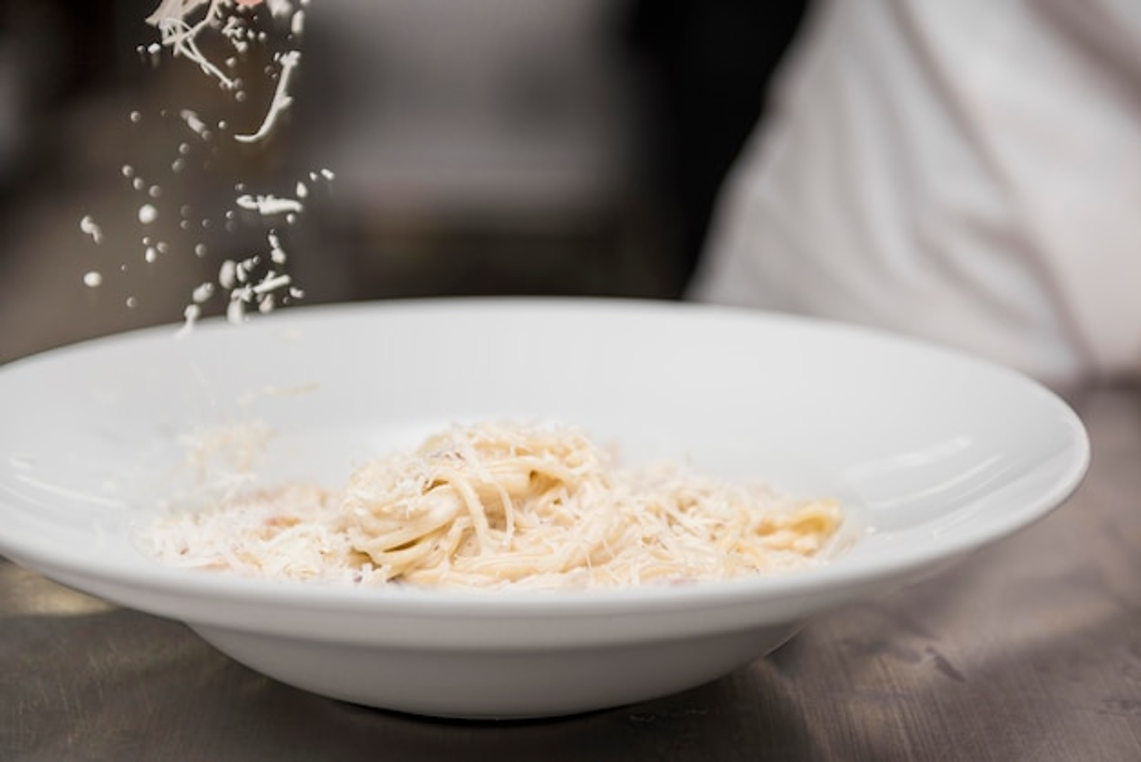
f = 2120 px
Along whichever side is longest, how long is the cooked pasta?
About 17 cm.

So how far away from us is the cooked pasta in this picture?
About 52 cm.

